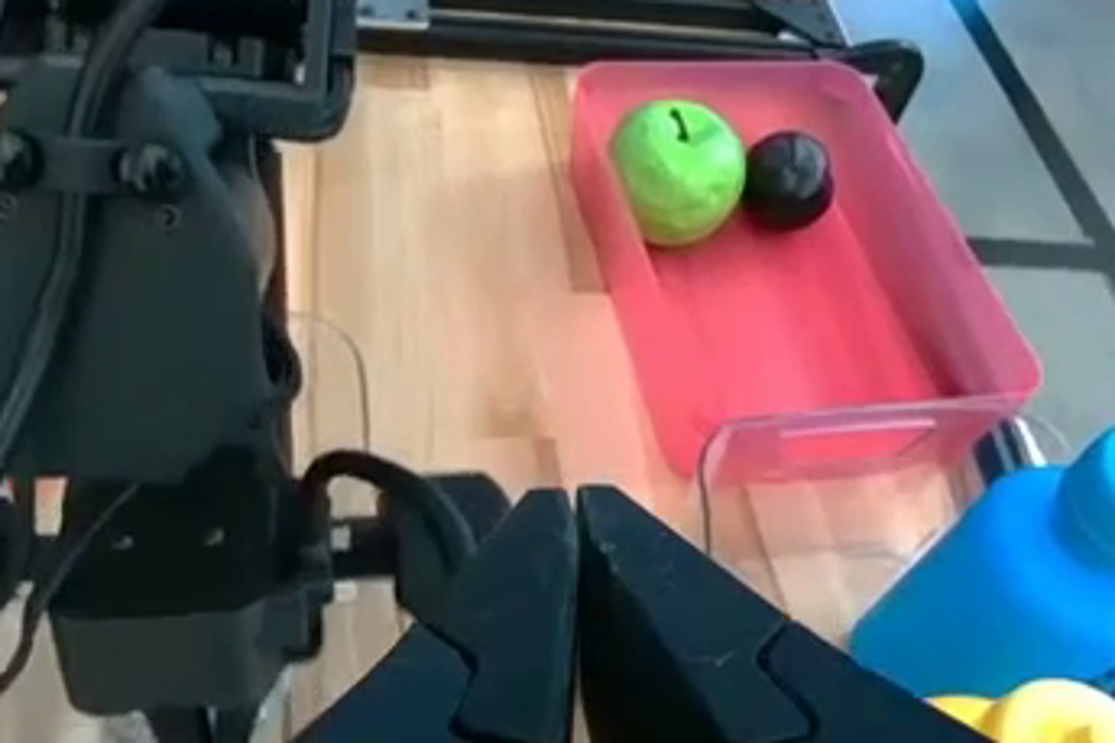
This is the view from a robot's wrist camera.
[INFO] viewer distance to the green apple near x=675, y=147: 571mm.
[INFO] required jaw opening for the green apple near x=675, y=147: 68mm.
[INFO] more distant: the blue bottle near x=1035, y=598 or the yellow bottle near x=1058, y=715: The blue bottle.
